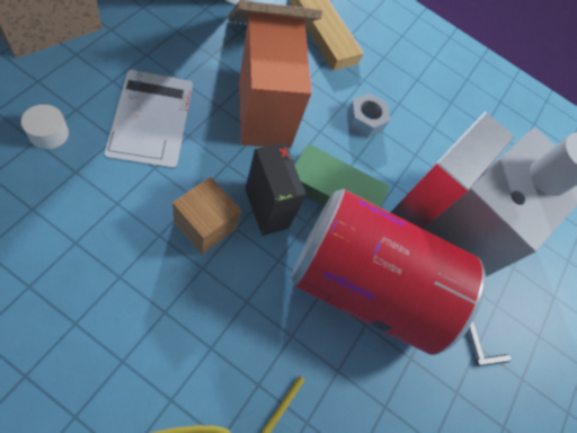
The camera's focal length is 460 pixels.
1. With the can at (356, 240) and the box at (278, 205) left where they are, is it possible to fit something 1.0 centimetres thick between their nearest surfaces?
Yes.
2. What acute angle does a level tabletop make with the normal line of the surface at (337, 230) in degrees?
Around 78°.
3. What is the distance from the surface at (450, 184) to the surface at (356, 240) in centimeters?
Around 7.1 centimetres.
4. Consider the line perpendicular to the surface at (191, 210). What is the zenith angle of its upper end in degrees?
Around 0°.
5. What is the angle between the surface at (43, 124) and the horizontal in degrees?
Around 0°.
